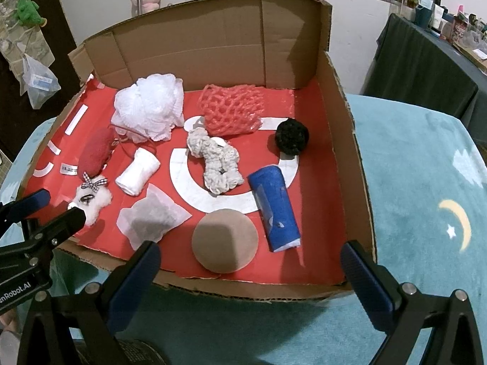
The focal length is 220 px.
[request] In the real world, how wide is the black fuzzy ball at (291, 134)? (Unit: centimetres) Tell me briefly.
[reply] Around 3.3 cm, I'd say.
[request] What's the camera's distance to the teal cloth at (210, 339)? (Unit: centimetres) Tell me briefly.
[reply] Estimated at 13.4 cm.
[request] The black fuzzy ball at (291, 134) is how far from the camera? (Unit: centimetres) Answer in a sentence.
[reply] I'd estimate 20.5 cm.
